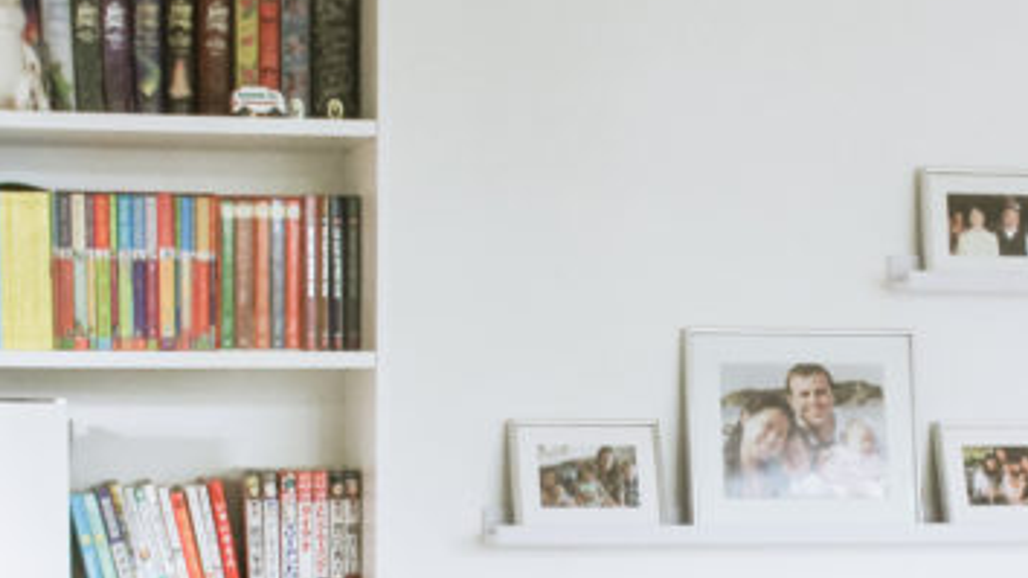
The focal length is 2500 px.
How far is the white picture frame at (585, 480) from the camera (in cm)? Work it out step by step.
Edges: (507, 480), (660, 480)
Actual size ≈ 21.2 cm
Size in the image = 660 − 507 = 153 px
Distance from the camera = focal length × actual size / size in the image = 2500 × 21.2 / 153 = 346.4 cm
